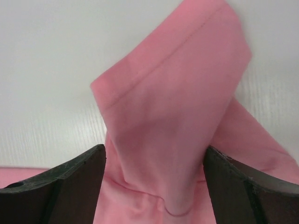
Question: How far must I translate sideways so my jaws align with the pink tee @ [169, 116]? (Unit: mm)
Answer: right by 12 mm

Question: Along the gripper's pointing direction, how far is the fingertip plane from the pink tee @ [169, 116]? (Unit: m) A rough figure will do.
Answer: approx. 0.02 m

